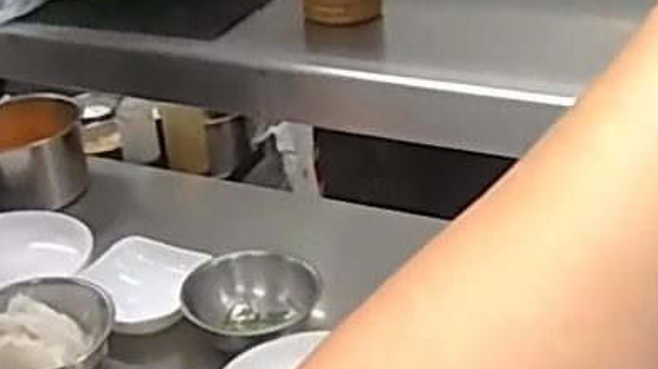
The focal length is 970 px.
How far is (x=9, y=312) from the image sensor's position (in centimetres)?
103.5

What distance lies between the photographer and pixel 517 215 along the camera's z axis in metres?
0.289

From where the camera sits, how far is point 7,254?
117.6 cm

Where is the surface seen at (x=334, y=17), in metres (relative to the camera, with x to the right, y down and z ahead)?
(0.003, -0.093, 0.533)

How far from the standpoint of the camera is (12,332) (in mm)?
1017

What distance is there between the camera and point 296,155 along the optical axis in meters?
1.694

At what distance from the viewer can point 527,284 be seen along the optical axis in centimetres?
27.5

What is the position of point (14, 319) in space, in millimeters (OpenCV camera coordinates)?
(-339, 145, 1033)

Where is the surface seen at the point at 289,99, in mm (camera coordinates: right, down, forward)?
(-21, -44, 499)

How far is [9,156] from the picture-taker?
4.390 ft

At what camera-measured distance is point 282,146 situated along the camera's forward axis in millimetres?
1682

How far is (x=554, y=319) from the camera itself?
0.271 metres
